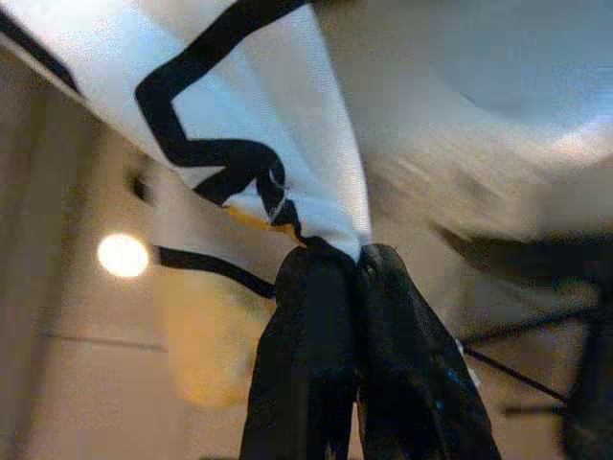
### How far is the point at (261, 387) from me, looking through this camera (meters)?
0.062 meters.

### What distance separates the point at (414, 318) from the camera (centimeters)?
6.5 centimeters.

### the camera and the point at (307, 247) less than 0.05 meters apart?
No.

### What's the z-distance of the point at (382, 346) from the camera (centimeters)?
6.3 centimeters.

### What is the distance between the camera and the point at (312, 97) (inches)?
3.3 inches.

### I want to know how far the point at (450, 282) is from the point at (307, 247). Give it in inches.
30.2 inches.

